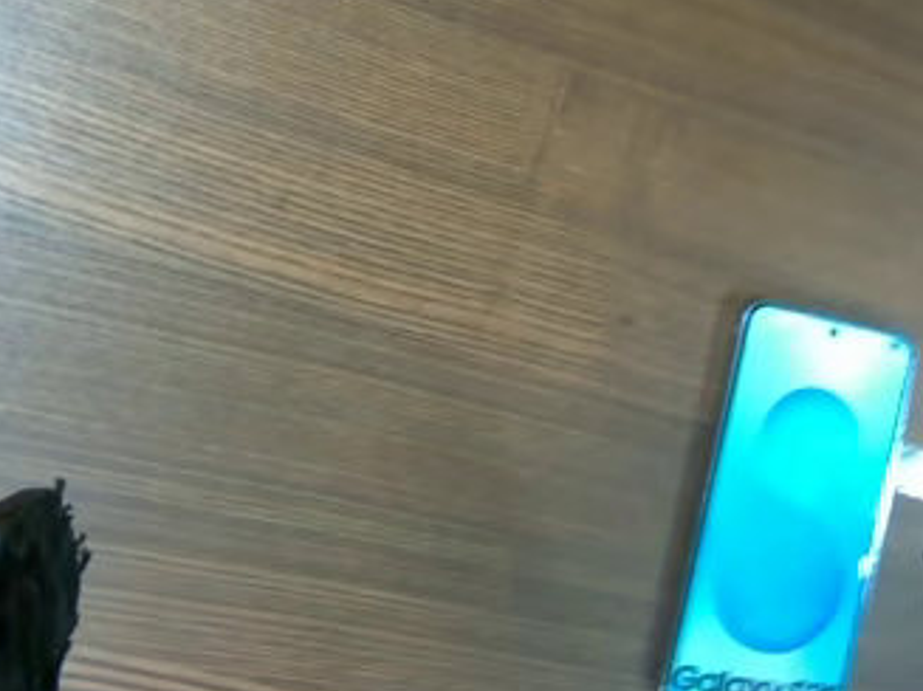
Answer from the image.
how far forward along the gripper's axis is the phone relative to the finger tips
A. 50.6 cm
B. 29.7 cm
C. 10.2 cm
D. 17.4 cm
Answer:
D. 17.4 cm
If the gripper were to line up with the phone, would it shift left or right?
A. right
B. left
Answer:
A. right
